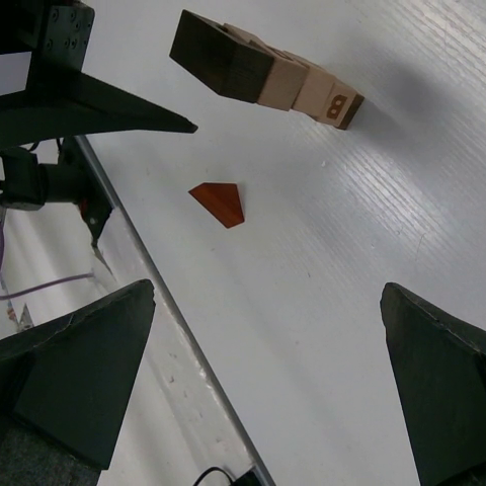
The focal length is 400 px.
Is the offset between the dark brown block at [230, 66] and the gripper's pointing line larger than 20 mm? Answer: Yes
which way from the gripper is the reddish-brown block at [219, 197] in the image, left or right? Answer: left
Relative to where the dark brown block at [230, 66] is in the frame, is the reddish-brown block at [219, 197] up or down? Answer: down
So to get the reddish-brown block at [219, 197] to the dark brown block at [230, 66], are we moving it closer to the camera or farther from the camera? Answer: closer
